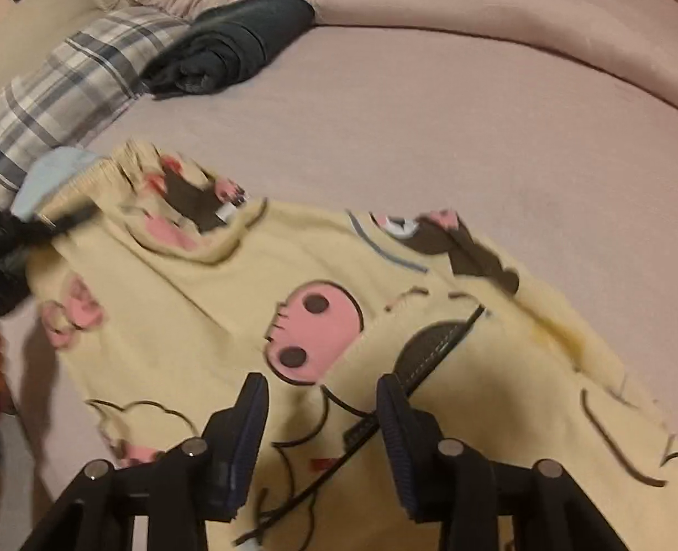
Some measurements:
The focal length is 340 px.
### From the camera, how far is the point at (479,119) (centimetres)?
Depth: 27.3 centimetres.

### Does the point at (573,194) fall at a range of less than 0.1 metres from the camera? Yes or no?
No

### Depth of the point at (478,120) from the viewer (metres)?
About 0.272 metres from the camera.

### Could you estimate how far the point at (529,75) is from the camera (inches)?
I'd estimate 12.1 inches.

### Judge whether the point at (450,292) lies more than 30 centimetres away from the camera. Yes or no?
No

